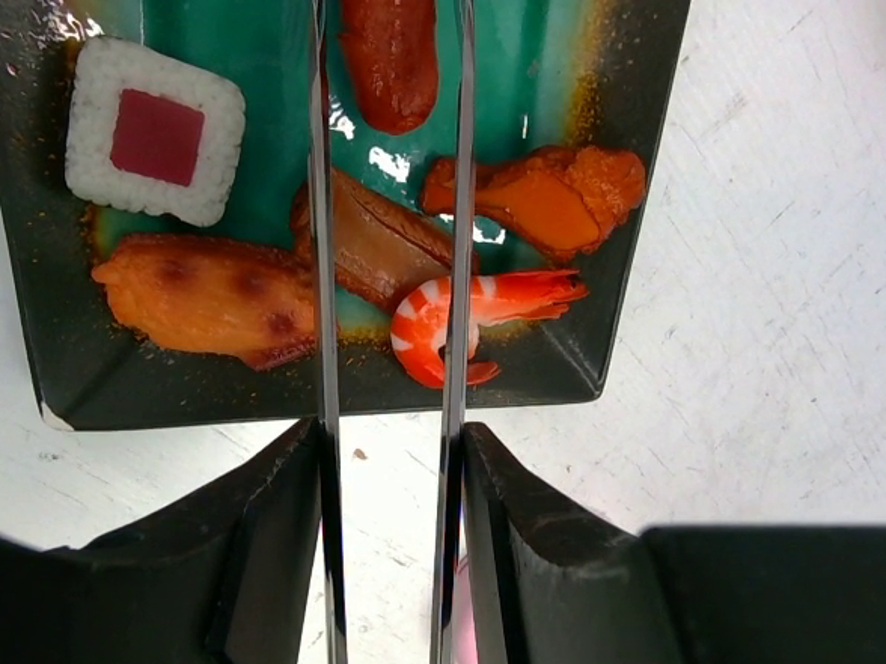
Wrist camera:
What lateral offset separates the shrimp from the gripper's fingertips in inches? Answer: 1.7 inches right
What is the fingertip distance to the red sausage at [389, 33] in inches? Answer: 4.3 inches
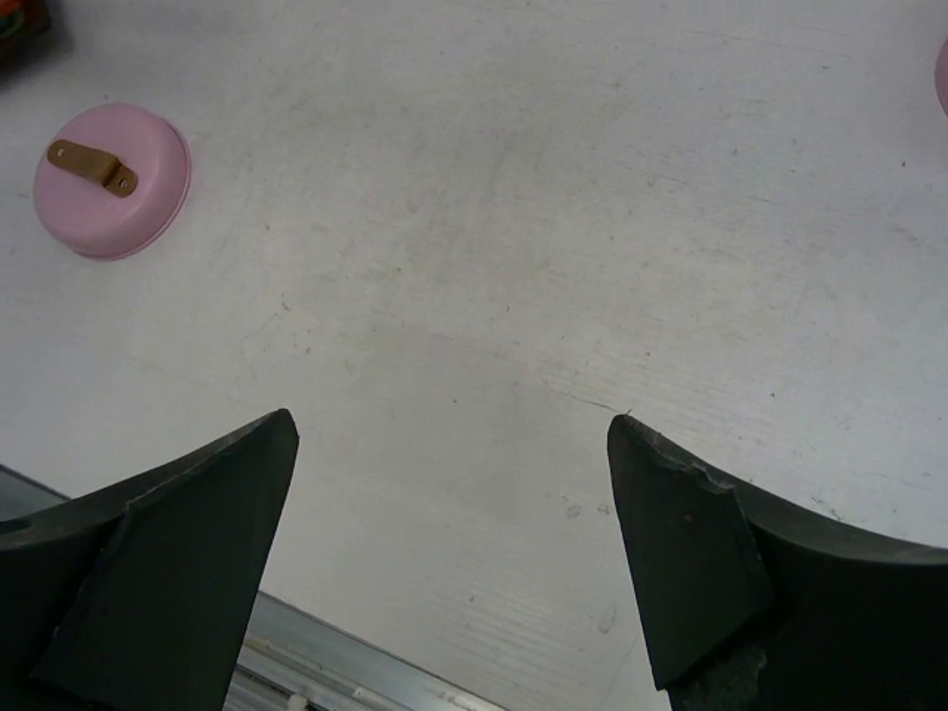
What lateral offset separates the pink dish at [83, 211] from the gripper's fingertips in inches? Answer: 10.0 inches left
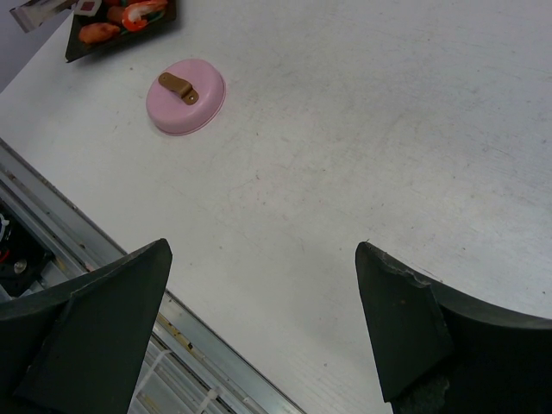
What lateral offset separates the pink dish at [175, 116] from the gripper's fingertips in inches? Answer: 4.8 inches left
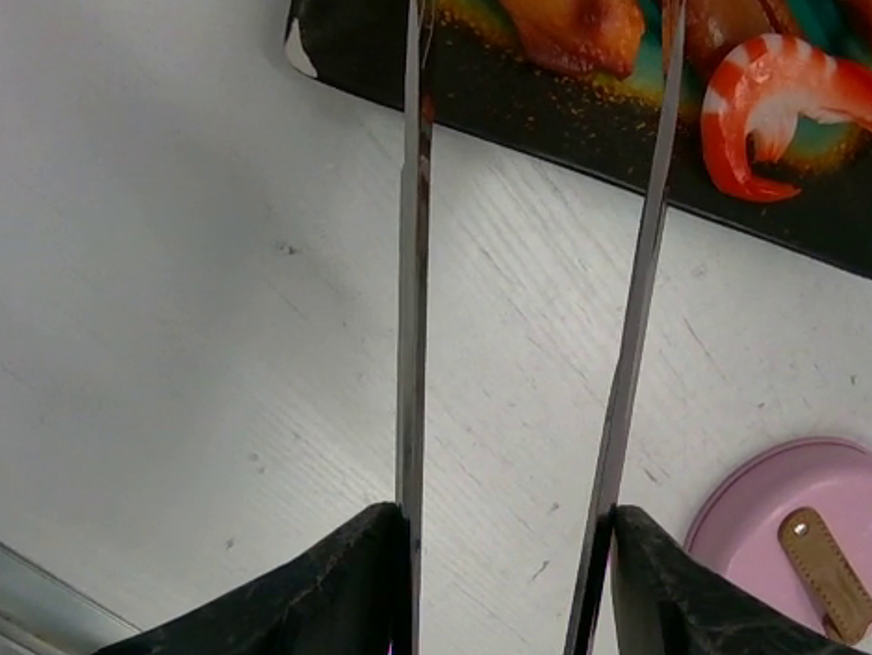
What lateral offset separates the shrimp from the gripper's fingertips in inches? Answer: 2.9 inches right
